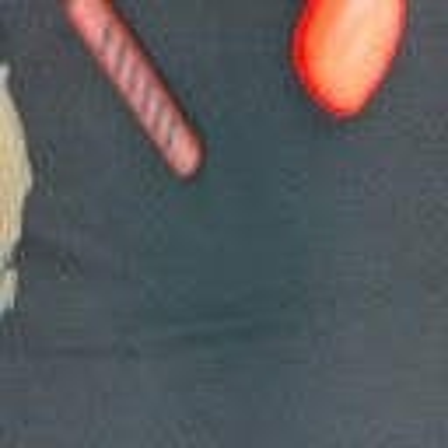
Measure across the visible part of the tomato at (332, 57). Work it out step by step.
True size ≈ 5.3 cm
Edge pixels: (295, 57), (393, 57)
Size in the image = 393 - 295 = 98 px
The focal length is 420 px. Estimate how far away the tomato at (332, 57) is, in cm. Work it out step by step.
Depth = focal length × true size / size in the image = 420 × 5.3 / 98 = 22.7 cm
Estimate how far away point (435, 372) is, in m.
0.324
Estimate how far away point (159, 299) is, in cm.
30.7
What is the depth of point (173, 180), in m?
0.280
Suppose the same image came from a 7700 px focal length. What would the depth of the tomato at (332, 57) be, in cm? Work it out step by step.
Depth = focal length × true size / size in the image = 7700 × 5.3 / 98 = 416.4 cm
